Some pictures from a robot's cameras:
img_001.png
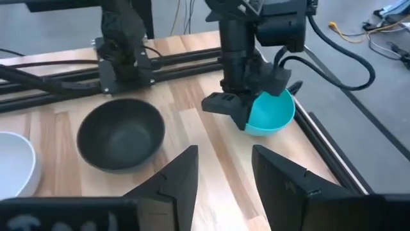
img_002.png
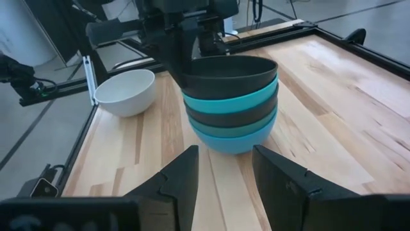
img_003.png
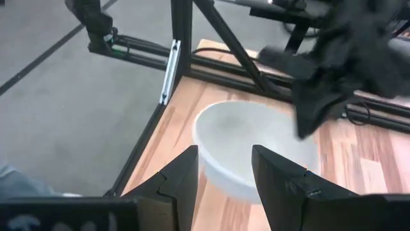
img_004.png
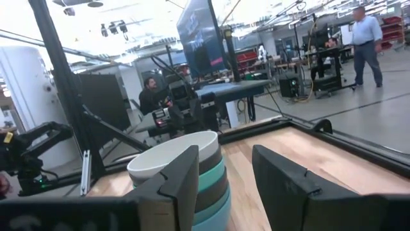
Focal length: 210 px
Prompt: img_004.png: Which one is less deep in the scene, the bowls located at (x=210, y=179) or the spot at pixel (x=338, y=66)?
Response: bowls located at (x=210, y=179)

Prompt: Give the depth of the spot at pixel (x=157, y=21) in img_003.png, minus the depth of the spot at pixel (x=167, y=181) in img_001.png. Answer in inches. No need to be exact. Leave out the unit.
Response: 84

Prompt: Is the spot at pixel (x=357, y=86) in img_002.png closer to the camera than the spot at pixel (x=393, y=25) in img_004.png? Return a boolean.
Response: true

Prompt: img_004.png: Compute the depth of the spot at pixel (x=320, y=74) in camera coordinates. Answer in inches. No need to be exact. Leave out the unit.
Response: 184

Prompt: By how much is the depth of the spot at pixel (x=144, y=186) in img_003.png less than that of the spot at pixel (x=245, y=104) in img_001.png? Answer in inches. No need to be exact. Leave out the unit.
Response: 12

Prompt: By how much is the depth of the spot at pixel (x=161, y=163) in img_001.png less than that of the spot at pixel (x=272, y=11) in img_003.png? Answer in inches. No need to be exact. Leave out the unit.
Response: 11

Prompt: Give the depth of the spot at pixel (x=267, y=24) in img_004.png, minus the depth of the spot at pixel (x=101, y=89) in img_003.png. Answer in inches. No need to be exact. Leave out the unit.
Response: 144

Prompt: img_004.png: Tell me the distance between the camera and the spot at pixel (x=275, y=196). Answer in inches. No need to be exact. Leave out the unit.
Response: 3

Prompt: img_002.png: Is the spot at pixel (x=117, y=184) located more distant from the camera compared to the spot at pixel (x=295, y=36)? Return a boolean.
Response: false

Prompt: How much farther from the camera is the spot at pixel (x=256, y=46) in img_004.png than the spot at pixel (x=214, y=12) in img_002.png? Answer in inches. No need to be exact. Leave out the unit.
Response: 202

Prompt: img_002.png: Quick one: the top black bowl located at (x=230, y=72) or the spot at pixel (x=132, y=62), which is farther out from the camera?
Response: spot at pixel (x=132, y=62)

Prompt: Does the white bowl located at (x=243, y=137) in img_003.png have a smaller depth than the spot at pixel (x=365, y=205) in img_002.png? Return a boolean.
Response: false

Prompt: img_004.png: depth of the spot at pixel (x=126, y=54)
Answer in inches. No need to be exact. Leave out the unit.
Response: 193

